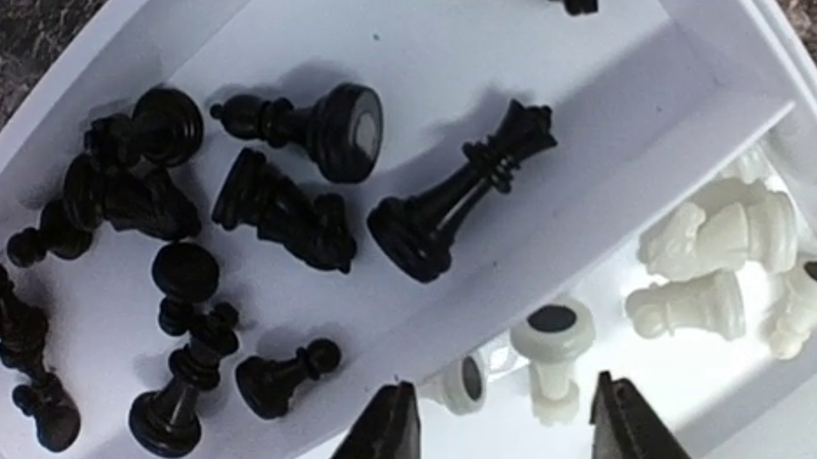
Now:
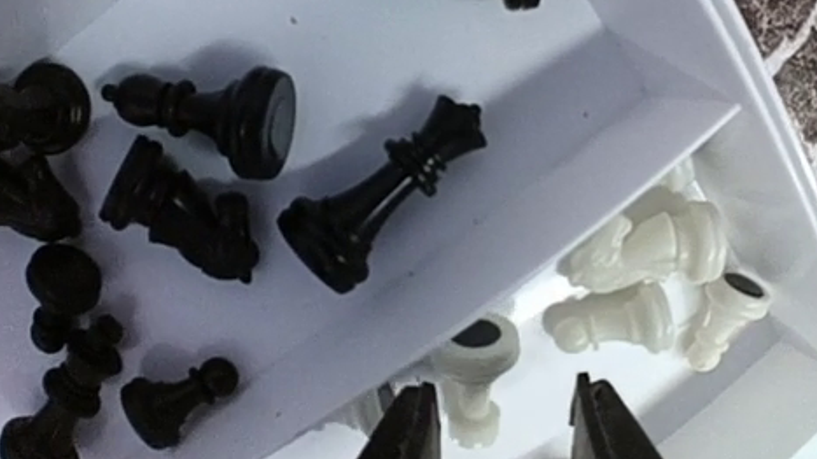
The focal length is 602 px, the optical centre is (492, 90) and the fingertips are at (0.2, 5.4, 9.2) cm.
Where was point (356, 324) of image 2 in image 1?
[443, 309]
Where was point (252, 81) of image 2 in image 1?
[337, 97]
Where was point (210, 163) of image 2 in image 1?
[309, 169]
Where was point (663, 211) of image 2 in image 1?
[738, 201]
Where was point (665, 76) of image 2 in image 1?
[731, 70]
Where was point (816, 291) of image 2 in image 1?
out of view
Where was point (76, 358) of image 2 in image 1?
[196, 340]
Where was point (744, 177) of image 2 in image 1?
out of view
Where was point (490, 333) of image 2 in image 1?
[566, 318]
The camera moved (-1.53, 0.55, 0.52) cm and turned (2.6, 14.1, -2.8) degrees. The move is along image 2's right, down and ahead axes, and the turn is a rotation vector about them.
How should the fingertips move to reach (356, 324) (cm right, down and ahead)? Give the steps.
In image 1: (443, 309)
Lens distortion: significant, but it mostly cancels in the depth
Corrected for the turn = (443, 309) rotated by (-2.6, -14.1, 2.8) degrees = (273, 347)
Parallax in x = 273 − 356 = -83 px
Pixels from centre = 273 − 492 = -219 px
Depth = (focal length × move right − pixels from centre × move ahead) / parallax = (602 × (-1.53) − (-219) × 0.52) / (-83) = (-921.06 − (-113.88)) / (-83) = -807.18 / (-83) = 9.7 cm
Right of the camera ≈ -2.4 cm
Down from the camera ≈ 4.1 cm
Offset = (right, down, depth) − fingertips = (-2.4, 4.1, 9.7) − (0.2, 5.4, 9.2) = (-2.6, -1.3, 0.5) cm
Between the fingers? maybe
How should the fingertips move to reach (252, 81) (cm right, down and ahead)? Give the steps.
In image 1: (337, 97)
Lens distortion: too large to triangulate
Depth ≈ 9.1 cm
Right of the camera ≈ -3.8 cm
Down from the camera ≈ -0.1 cm
Offset = (right, down, depth) − fingertips = (-3.8, -0.1, 9.1) − (0.2, 5.4, 9.2) = (-4.0, -5.5, -0.1) cm
Between the fingers? no
